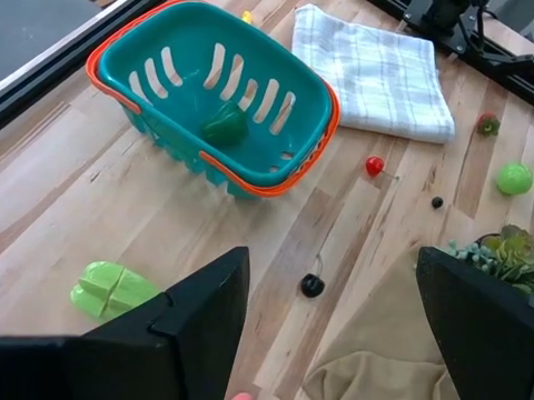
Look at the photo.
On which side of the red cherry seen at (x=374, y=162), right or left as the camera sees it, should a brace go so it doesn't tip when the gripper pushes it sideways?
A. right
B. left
A. right

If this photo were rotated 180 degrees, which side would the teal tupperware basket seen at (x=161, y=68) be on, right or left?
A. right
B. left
A. right

